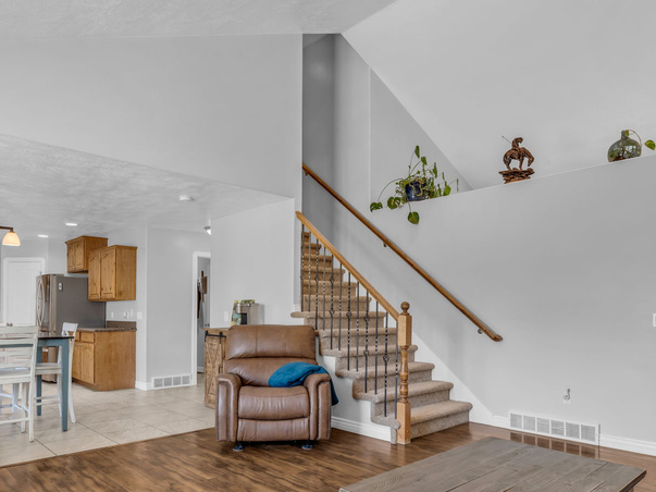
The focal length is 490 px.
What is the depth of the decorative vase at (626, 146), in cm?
413.3
